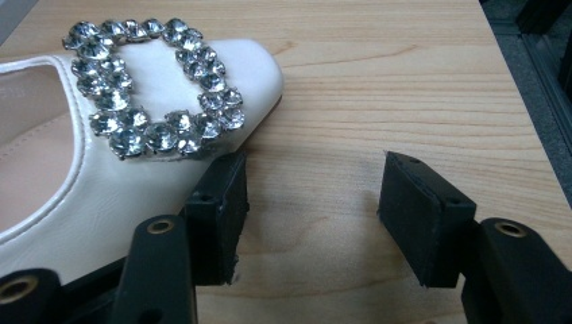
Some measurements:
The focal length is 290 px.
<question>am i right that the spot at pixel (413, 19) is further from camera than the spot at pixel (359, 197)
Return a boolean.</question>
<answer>true</answer>
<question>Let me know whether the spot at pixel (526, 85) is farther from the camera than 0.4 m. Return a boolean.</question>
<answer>true</answer>
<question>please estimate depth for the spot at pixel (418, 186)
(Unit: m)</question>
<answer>0.074 m</answer>
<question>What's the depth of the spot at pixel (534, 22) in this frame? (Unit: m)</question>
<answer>0.894 m</answer>
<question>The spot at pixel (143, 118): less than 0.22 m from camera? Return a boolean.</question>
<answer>true</answer>
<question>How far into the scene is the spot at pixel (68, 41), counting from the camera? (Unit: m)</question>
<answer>0.090 m</answer>
